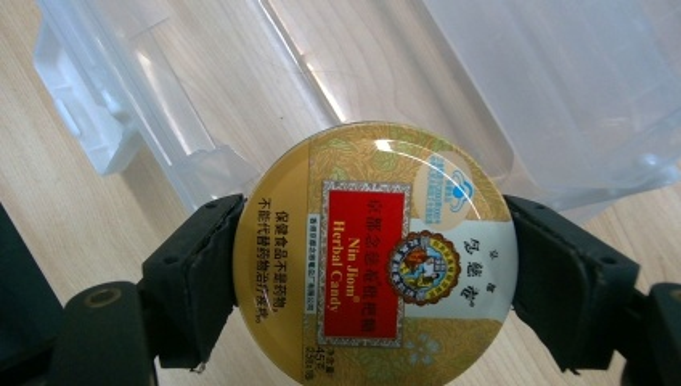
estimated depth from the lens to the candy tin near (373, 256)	7.9 cm
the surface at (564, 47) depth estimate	25.1 cm
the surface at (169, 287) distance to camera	6.5 cm
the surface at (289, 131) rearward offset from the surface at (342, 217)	15.4 cm
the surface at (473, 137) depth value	24.2 cm
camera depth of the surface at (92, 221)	22.1 cm
